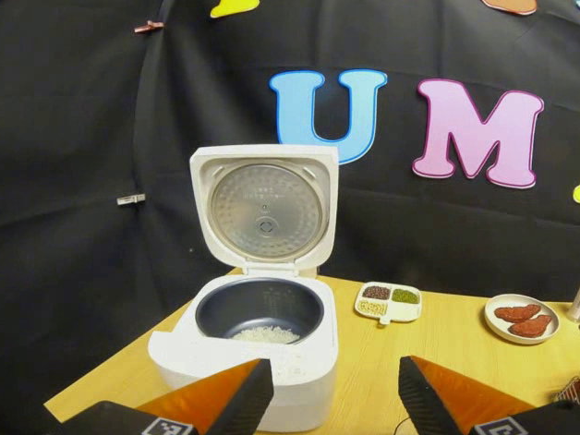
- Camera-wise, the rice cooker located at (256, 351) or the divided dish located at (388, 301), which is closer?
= rice cooker
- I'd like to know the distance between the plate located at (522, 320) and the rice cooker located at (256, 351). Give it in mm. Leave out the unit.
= 616
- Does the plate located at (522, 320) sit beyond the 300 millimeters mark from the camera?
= Yes.
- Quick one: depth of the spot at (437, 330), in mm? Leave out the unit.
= 536
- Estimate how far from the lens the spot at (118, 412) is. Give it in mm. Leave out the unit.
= 69
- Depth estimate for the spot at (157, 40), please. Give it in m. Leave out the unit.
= 0.810
